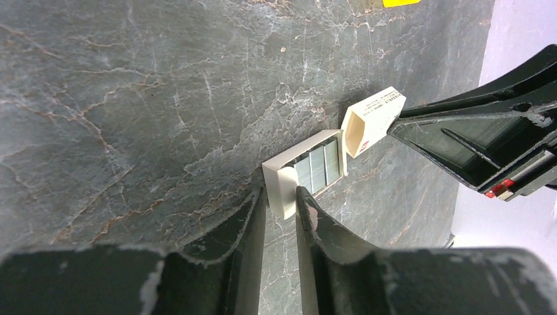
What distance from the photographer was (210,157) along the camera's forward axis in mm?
126

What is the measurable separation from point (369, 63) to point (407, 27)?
0.225 feet

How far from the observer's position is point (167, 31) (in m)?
0.10

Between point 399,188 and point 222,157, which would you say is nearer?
point 222,157

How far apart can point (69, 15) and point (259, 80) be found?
0.08 metres

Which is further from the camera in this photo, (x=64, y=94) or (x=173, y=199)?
(x=173, y=199)

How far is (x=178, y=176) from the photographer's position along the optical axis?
0.12 m

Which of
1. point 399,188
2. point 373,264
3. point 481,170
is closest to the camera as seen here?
point 373,264

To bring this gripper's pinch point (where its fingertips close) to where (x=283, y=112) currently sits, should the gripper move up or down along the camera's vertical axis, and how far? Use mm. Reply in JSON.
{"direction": "up", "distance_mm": 43}

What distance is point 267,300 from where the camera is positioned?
176 mm

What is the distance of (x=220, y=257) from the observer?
6.5cm

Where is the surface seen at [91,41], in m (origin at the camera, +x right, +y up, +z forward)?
(-0.060, 0.037, 0.088)

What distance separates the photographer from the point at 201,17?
0.364 ft

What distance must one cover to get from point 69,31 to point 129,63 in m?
0.02

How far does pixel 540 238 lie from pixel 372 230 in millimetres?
415

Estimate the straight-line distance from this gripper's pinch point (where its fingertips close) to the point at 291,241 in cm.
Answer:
4.8

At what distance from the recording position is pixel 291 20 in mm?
145

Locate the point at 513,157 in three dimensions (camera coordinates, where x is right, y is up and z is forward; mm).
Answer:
(160, 1, 194)

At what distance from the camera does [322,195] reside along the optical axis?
19.6cm

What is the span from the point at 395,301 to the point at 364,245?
0.05 meters

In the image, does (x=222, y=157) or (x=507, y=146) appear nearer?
(x=222, y=157)

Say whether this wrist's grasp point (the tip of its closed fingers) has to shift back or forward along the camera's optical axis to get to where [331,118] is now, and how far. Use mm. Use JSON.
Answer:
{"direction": "forward", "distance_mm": 37}

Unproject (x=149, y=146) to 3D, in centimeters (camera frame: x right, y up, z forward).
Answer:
(-5.0, 0.5, 10.6)

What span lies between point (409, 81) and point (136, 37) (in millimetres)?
239

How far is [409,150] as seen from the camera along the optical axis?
0.30 meters

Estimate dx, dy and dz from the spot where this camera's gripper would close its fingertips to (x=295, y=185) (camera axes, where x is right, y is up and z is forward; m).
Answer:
(0.009, 0.004, 0.000)

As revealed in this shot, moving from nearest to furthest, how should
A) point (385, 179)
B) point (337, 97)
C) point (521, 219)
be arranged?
point (337, 97), point (385, 179), point (521, 219)
